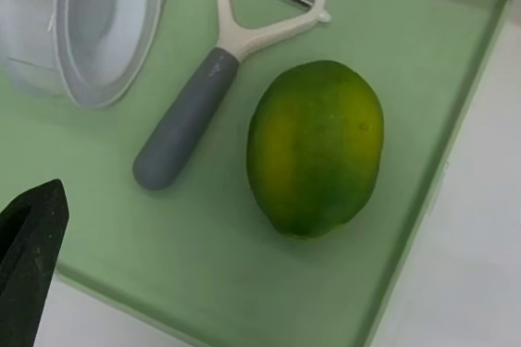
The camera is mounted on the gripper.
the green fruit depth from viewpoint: 26 centimetres
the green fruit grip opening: 6 centimetres
